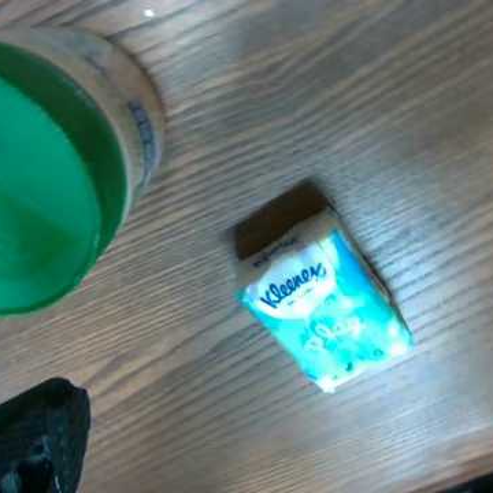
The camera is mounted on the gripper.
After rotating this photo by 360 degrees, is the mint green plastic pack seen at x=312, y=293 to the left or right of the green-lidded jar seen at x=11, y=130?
right

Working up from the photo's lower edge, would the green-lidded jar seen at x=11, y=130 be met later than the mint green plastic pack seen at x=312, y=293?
yes

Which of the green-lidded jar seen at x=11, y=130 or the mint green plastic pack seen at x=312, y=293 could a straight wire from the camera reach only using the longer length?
the mint green plastic pack

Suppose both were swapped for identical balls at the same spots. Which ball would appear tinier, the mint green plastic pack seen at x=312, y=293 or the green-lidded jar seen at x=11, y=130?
the mint green plastic pack

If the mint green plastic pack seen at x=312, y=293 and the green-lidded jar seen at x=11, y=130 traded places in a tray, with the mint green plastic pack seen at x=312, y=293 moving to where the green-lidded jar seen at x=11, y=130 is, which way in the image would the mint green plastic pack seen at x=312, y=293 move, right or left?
left

